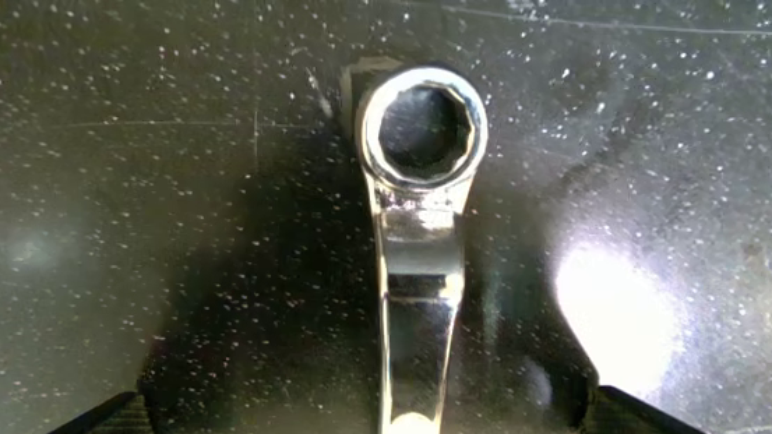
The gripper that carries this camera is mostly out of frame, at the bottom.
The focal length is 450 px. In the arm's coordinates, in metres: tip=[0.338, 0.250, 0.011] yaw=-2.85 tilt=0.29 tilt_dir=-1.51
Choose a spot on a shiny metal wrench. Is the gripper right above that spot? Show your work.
Shiny metal wrench: pixel (416, 201)
Spot straight below the gripper: (357, 413)
Offset right in the image ≈ 0.011 m
Offset up in the image ≈ 0.047 m
Image right, in the arm's axes = (cos(yaw), sin(yaw)) = (cos(-2.85), sin(-2.85)) = (-0.958, -0.287)
Image up, in the arm's axes = (-sin(yaw), cos(yaw)) = (0.287, -0.958)
Move = offset right · image right + offset up · image up = 0.011 · (-0.958, -0.287) + 0.047 · (0.287, -0.958) = (0.003, -0.048) m
New position = tip + move = (0.338, 0.250) + (0.003, -0.048) = (0.341, 0.202) m
Length of the move = √(0.003² + (-0.048)²) = 0.048 m
Lined up (within 0.02 m)? 0.048 ≥ 0.02, so no
